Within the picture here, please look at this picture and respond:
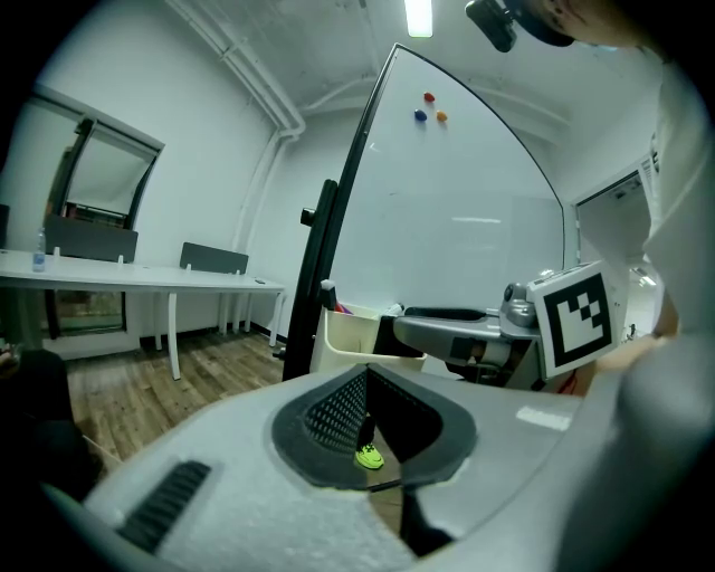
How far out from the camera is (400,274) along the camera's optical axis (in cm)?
26.5

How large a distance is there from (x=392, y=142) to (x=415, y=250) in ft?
0.653

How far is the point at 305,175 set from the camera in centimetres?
181.4

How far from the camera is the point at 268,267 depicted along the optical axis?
193.9 cm

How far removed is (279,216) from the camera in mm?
1886

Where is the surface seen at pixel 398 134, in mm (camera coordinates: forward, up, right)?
(243, 273, 70)

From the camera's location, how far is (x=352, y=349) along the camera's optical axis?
199mm

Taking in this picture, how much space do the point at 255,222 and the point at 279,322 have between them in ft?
4.341

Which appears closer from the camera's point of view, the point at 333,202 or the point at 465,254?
the point at 333,202

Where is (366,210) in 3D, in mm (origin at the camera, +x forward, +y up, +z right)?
(242, 111, 11)

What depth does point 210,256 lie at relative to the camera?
1.405 meters

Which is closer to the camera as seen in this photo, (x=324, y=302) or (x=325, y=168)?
(x=324, y=302)

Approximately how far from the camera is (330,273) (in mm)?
237

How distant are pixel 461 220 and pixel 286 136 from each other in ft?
8.879

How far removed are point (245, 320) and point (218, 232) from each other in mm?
1173

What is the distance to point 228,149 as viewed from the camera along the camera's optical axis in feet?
4.035

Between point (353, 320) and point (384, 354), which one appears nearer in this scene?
point (384, 354)
